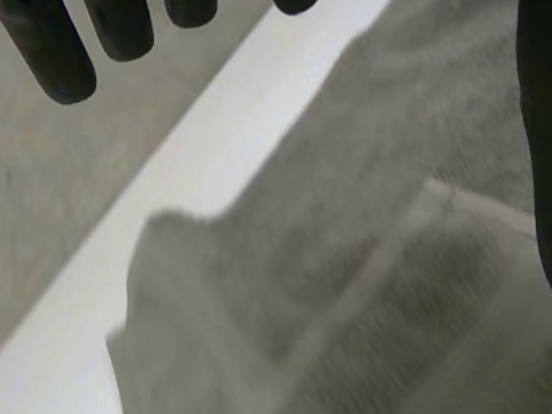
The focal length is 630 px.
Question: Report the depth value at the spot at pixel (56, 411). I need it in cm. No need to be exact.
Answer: 49

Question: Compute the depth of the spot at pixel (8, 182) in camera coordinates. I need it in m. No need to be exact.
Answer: 0.65

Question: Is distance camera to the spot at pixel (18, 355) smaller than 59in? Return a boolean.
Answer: True

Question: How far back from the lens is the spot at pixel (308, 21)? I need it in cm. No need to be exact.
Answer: 65

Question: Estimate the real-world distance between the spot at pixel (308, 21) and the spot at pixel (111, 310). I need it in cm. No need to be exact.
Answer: 34

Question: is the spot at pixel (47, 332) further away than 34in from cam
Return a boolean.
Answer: False

